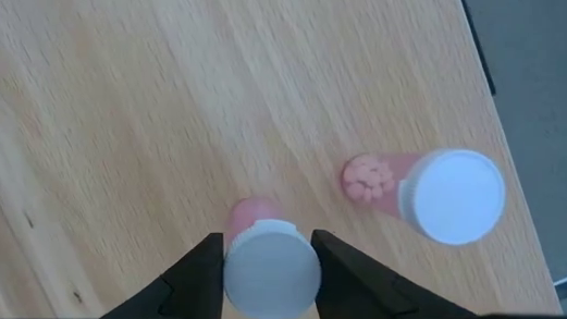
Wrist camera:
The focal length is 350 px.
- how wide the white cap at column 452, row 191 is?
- 28 millimetres
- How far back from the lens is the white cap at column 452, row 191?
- 95 millimetres
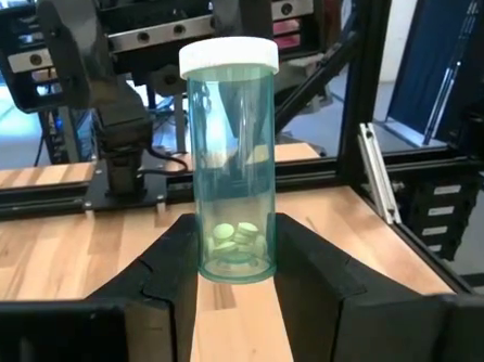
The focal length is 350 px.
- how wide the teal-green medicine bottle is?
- 22 millimetres
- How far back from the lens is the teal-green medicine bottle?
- 89 millimetres
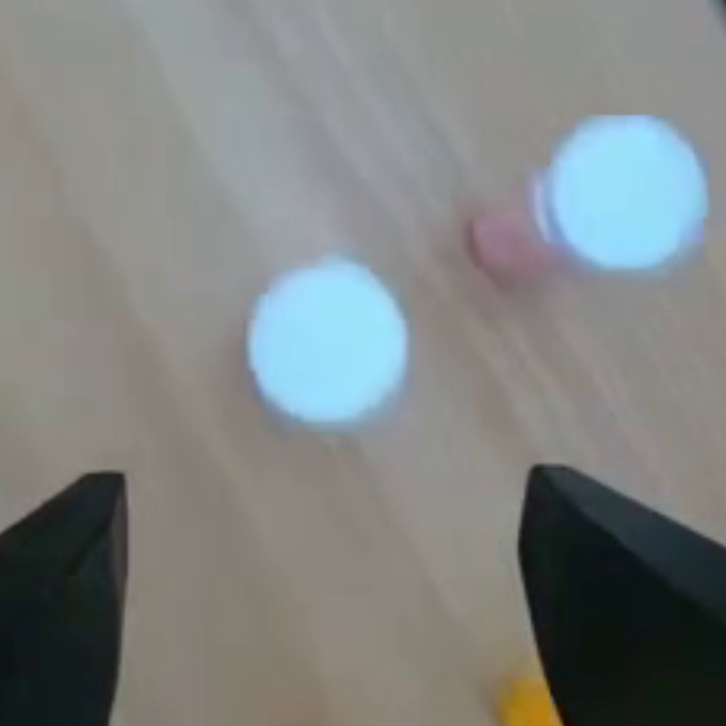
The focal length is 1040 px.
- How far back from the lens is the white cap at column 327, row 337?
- 169 millimetres
